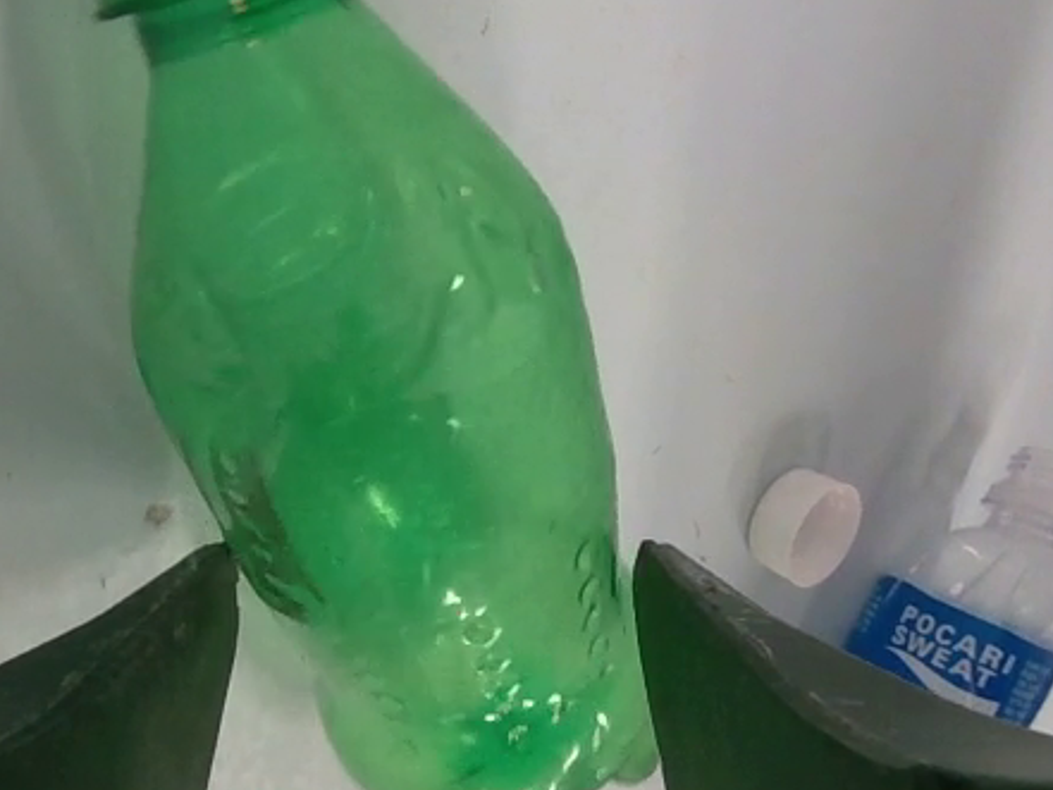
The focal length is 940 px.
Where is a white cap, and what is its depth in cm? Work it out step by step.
Pixel: (805, 521)
Opposite edges: (780, 574), (828, 478)
Apparent span = sqrt((828 - 780)^2 + (574 - 478)^2) = 107 px
Real span ≈ 2.9 cm
Depth = focal length * real span / apparent span = 940 * 2.9 / 107 = 25.5 cm
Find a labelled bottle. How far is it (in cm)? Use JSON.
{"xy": [975, 624], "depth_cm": 27.4}
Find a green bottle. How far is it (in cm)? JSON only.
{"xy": [366, 354], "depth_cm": 9.5}
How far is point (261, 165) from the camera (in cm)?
9.4
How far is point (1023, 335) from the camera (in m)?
0.309
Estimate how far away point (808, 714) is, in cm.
8.3
